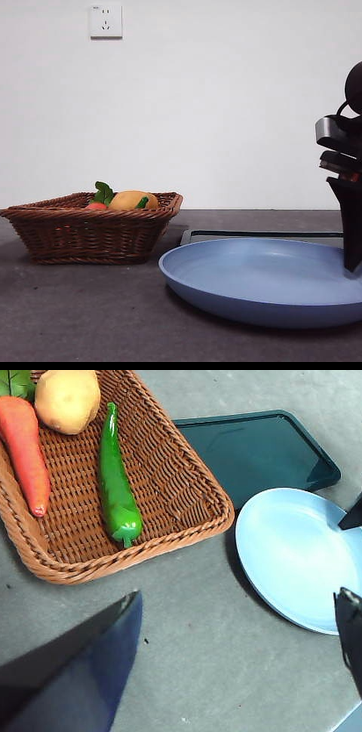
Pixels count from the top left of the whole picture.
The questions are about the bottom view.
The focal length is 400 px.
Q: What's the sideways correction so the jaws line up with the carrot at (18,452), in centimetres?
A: 20.6 cm to the left, roughly.
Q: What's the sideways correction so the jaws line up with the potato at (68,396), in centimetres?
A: 17.6 cm to the left, roughly.
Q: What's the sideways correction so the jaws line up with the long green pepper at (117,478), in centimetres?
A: 12.2 cm to the left, roughly.
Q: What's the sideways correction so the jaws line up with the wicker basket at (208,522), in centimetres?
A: 3.0 cm to the left, roughly.
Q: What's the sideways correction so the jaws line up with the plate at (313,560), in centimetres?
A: 8.9 cm to the right, roughly.
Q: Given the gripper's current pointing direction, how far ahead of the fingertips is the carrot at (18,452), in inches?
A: I'd say 10.1 in.
